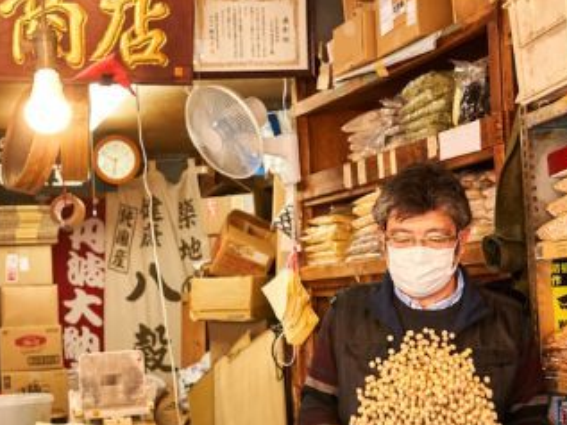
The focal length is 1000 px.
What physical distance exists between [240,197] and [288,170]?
40.3 inches

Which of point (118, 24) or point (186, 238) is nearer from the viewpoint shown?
point (118, 24)

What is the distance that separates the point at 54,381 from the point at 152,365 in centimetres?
130

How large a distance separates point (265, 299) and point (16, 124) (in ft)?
5.66

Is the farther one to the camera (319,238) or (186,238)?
(186,238)

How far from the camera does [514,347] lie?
270cm

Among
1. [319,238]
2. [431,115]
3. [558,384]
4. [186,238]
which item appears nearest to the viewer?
[558,384]

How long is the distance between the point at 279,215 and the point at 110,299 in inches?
146

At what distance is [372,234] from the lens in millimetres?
4150

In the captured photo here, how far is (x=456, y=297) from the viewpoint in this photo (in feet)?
8.92

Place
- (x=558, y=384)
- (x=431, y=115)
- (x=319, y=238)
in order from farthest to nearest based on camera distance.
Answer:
(x=319, y=238) → (x=431, y=115) → (x=558, y=384)

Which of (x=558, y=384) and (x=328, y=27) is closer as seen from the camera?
(x=558, y=384)

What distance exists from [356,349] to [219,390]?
323cm

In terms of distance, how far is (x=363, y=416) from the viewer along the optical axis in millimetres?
2332

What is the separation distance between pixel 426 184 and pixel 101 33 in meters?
1.79

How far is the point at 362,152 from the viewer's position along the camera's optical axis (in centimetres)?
444

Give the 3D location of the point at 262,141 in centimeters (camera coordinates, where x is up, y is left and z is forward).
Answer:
(34, 11, 485)

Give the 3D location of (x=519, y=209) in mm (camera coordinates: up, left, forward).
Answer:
(5, -720, 3149)

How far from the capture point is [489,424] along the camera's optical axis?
2294 millimetres

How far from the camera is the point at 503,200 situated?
3.17m

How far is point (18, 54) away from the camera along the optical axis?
3.83 metres

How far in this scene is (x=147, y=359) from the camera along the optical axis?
8.52m

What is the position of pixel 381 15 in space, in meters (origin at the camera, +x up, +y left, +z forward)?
(0.77, -0.38, 4.03)
